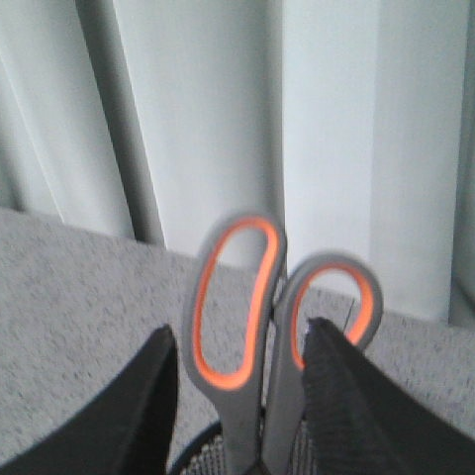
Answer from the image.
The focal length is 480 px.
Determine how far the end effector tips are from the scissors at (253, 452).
Distance is 9.8cm.

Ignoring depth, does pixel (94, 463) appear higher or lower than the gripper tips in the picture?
In the picture, pixel (94, 463) appears lower than the gripper tips.

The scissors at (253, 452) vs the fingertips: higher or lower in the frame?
The scissors at (253, 452) is lower in the frame.

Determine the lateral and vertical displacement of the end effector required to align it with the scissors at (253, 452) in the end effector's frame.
It's 0.4cm to the right and 8.2cm down in the gripper's frame.

